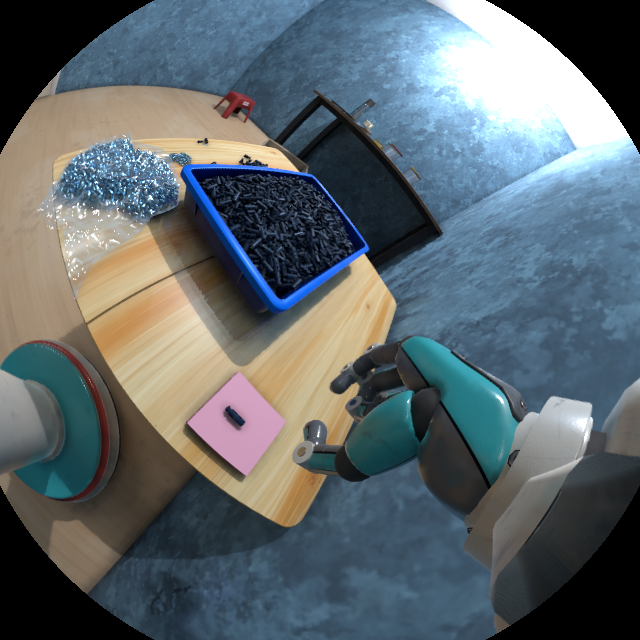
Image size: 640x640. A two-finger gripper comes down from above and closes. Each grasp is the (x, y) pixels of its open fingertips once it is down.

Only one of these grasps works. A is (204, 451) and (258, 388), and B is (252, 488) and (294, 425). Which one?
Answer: A

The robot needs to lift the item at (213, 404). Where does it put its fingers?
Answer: [[207, 390], [269, 451]]

